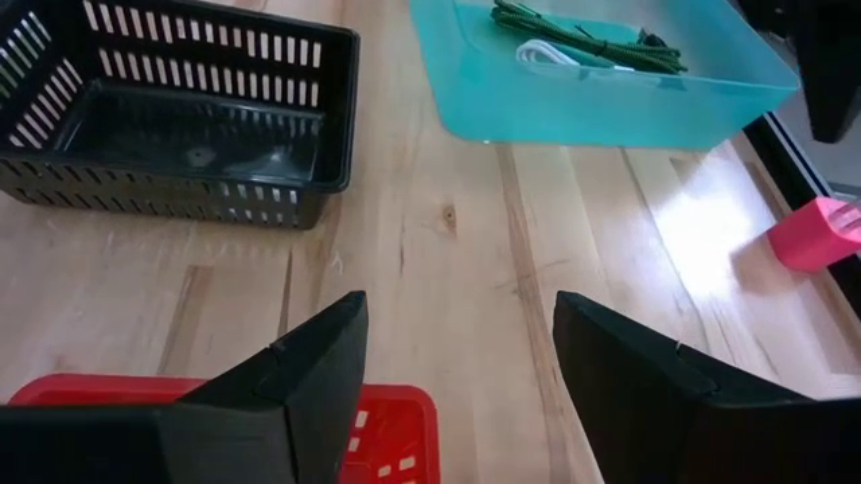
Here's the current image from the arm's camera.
the pink plug lateral position vs fingertips (mm; use signs: + is right): 239
forward end effector travel left to the pink plug (mm): 167
pre-approach end effector alignment for the black basket @ x=178, y=112 (mm; count right and down as positive): -151, -37
